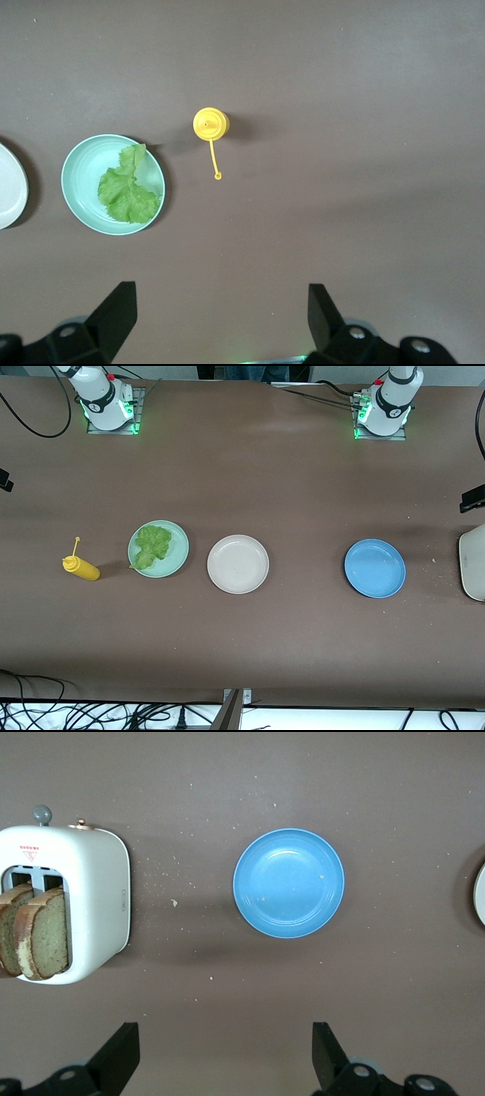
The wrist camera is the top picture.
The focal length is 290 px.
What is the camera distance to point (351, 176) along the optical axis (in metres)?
0.58

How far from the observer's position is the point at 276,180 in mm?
581

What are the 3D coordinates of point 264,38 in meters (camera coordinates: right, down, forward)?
(0.036, -0.260, 0.526)

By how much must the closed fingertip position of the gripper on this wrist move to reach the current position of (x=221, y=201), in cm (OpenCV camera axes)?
(-3.5, -2.3, 42.7)

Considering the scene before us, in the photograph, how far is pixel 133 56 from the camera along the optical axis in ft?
1.75

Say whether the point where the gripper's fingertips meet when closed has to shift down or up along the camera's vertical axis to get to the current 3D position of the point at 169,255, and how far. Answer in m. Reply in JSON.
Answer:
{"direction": "down", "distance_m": 0.093}

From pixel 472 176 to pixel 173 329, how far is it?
709mm

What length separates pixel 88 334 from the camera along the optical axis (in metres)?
0.11

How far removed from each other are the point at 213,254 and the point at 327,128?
1.126ft

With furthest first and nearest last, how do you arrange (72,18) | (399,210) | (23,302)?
1. (23,302)
2. (399,210)
3. (72,18)

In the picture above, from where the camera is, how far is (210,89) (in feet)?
1.79

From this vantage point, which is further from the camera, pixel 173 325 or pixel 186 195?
pixel 173 325

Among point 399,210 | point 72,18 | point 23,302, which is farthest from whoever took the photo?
point 23,302

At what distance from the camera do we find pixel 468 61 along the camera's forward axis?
53.4 centimetres

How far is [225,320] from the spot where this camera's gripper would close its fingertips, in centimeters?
54.5

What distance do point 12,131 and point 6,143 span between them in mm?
28

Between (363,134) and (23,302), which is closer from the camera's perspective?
(363,134)

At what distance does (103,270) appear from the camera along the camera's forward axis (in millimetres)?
624

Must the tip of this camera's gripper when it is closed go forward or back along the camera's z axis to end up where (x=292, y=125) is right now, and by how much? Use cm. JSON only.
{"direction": "forward", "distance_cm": 39.5}

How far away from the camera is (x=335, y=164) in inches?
22.63

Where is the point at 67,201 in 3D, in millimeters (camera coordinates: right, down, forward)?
(-343, 36, 562)

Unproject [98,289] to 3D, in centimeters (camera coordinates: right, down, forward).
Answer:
(-31.7, 23.1, 63.4)

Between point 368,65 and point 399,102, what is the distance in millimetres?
91

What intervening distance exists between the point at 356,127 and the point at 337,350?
0.53 m

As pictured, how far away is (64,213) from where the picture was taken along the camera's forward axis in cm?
59.6

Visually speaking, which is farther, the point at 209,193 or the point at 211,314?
the point at 211,314

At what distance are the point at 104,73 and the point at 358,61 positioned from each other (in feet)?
1.54
